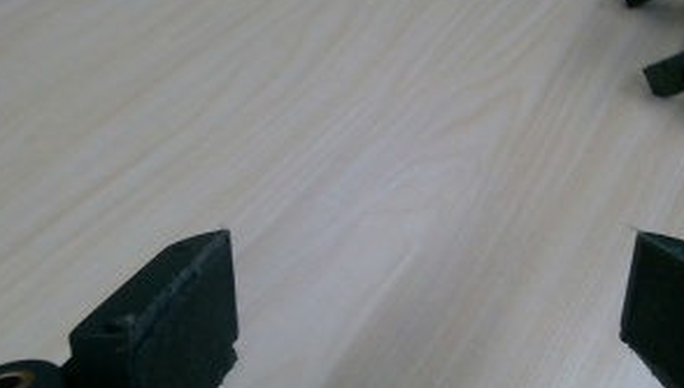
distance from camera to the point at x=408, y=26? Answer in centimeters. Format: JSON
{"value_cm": 32.4}
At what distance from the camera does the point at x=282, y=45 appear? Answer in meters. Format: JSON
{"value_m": 0.314}
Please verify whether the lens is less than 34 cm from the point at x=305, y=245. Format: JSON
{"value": true}
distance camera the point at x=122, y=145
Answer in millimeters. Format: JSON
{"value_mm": 271}
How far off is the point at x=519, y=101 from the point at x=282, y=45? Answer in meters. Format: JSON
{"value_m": 0.145}
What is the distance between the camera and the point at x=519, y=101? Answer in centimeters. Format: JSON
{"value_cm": 28.8}
